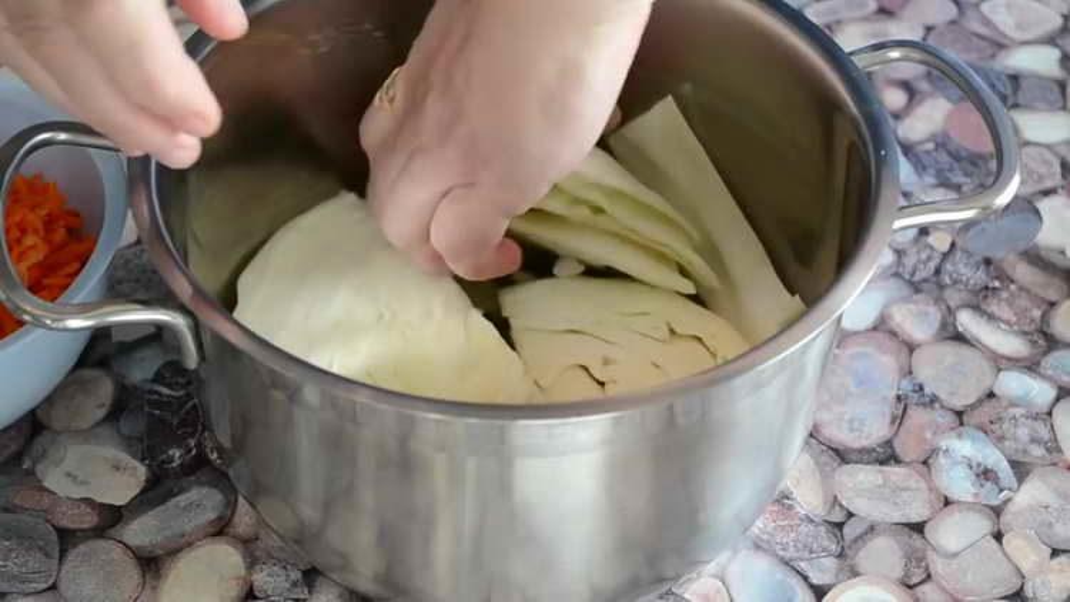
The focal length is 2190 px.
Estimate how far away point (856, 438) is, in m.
0.808
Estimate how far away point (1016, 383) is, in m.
0.826
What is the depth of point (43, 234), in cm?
81.2
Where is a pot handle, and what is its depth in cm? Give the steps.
Pixel: (986, 113)
Edges: (916, 42), (989, 213)
Apparent size = √((989 − 916)² + (213 − 42)²) = 186 px
Real size ≈ 6.2 cm
Distance = focal length × real size ÷ apparent size = 2190 × 6.2 ÷ 186 = 73.0 cm
